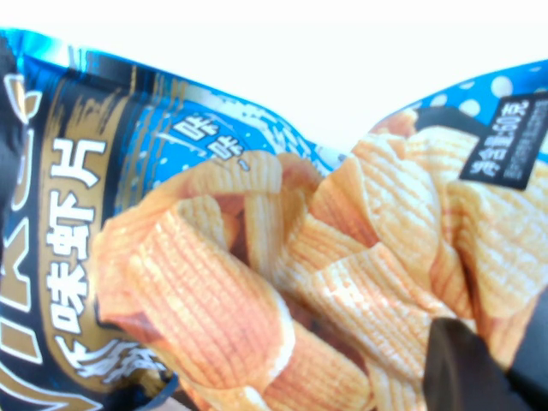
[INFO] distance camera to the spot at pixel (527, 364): 10.0 centimetres
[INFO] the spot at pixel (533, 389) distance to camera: 9.7 centimetres
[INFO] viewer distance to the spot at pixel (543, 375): 9.5 centimetres
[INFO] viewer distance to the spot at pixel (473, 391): 8.4 centimetres
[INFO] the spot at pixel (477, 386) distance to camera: 8.5 centimetres
